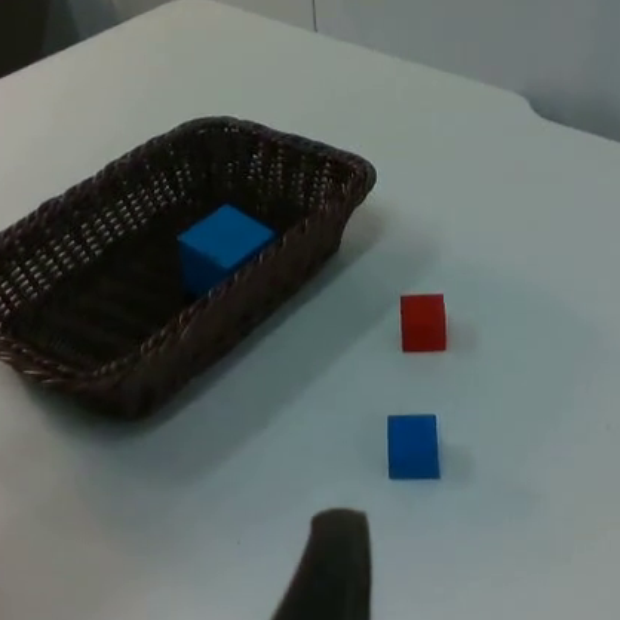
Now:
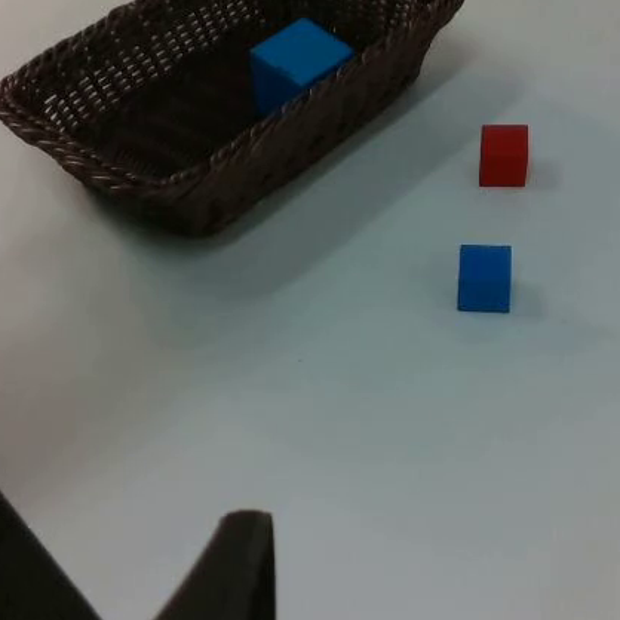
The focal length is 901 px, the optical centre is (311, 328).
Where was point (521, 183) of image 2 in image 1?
[441, 347]
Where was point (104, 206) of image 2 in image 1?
[38, 394]
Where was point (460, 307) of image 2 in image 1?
[391, 476]
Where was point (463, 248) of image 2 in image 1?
[390, 419]
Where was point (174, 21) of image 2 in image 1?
[103, 209]
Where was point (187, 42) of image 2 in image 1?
[117, 227]
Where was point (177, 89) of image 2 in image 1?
[108, 271]
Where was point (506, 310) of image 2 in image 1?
[435, 476]
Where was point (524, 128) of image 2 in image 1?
[439, 297]
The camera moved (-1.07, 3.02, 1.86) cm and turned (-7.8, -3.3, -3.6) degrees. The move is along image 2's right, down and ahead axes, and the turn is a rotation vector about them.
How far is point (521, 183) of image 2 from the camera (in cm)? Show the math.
Match in image 1: (441, 347)
Lens distortion: small
Without the rotation = (441, 347) rotated by (7.8, 3.3, 3.6) degrees = (498, 233)
Disparity in y = 233 - 183 = 50 px
Pixels from centre = 233 - 328 = -95 px
Depth = (focal length * move down - pixels from centre * move ahead) / disparity = (901 * 3.02 - (-95) * 1.86) / 50 = (2721.02 - (-176.7)) / 50 = 2897.72 / 50 = 58.0 cm
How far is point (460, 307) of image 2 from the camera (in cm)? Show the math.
Match in image 1: (391, 476)
Lens distortion: small
Without the rotation = (391, 476) rotated by (7.8, 3.3, 3.6) degrees = (437, 359)
Disparity in y = 359 - 307 = 52 px
Pixels from centre = 359 - 328 = 31 px
Depth = (focal length * move down - pixels from centre * move ahead) / disparity = (901 * 3.02 - 31 * 1.86) / 52 = (2721.02 - 57.66) / 52 = 2663.36 / 52 = 51.2 cm
